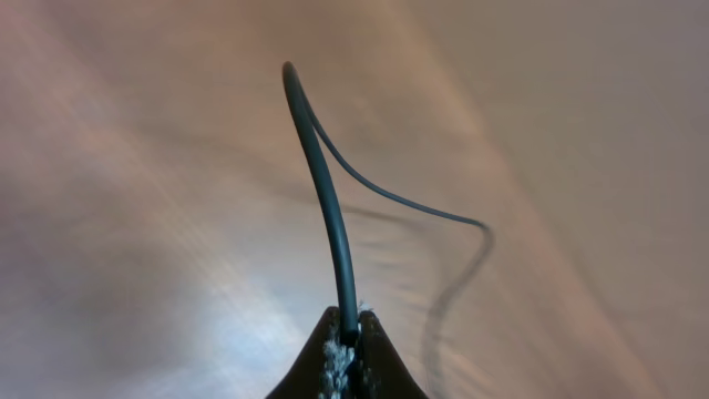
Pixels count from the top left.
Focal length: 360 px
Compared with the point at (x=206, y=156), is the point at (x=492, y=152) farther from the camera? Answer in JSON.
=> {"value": true}
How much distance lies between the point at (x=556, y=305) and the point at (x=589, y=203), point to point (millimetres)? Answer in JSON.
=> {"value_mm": 148}
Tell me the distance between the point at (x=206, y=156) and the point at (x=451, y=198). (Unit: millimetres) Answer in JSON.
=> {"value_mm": 285}
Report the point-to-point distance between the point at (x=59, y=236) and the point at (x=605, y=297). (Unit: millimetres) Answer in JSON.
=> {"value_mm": 682}
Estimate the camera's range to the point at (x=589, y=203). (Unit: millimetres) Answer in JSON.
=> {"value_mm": 481}
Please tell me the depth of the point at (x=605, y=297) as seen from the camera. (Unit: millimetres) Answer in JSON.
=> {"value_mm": 553}
